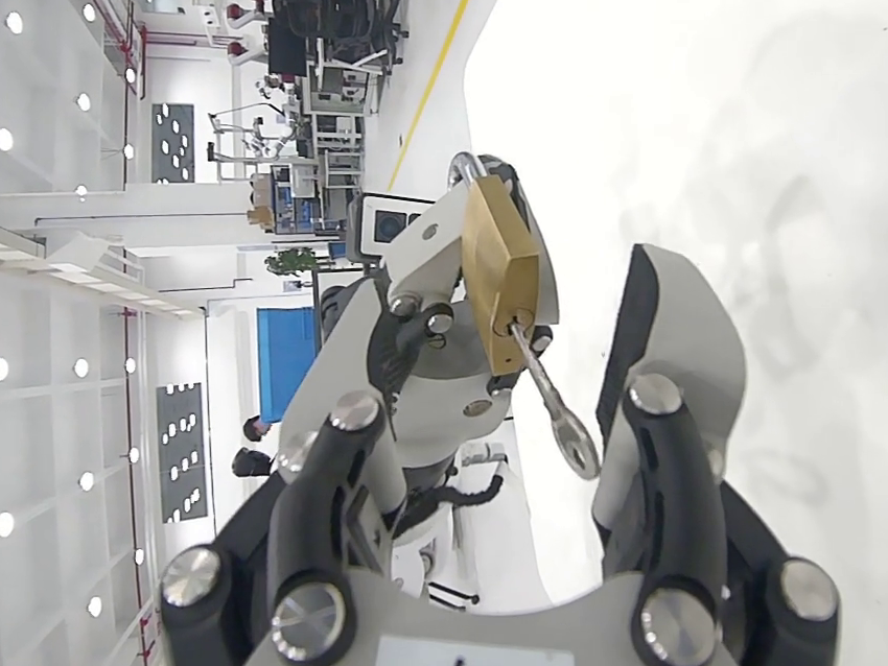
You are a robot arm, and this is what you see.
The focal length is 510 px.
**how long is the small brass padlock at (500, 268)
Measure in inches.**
It's 2.5 inches long.

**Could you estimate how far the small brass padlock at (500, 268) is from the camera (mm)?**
147 millimeters from the camera.

